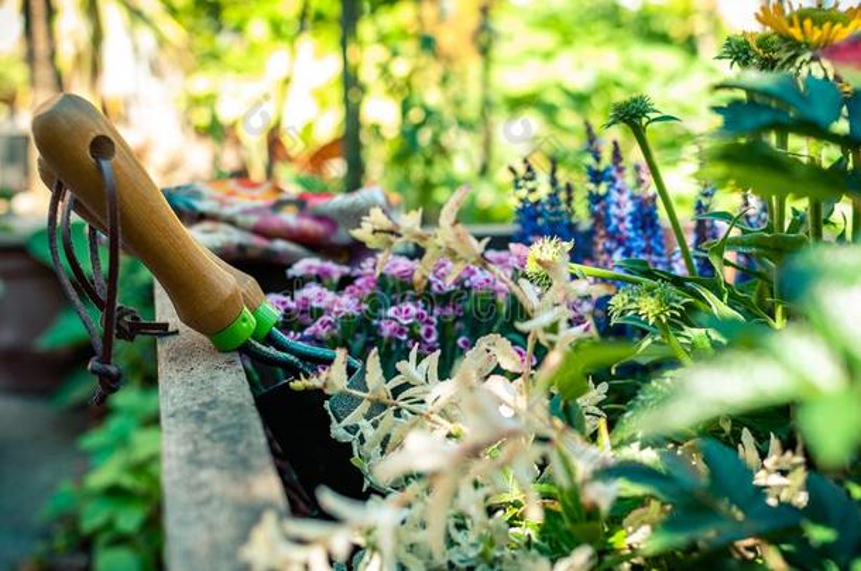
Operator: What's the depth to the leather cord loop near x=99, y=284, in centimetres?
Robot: roughly 74.7 centimetres
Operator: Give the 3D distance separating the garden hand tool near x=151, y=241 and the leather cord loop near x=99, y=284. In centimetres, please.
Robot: roughly 6.6 centimetres
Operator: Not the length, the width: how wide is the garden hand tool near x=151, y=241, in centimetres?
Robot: roughly 5.8 centimetres
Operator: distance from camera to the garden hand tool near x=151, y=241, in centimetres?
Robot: roughly 69.3 centimetres
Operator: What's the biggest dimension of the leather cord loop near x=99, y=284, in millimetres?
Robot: roughly 114 millimetres
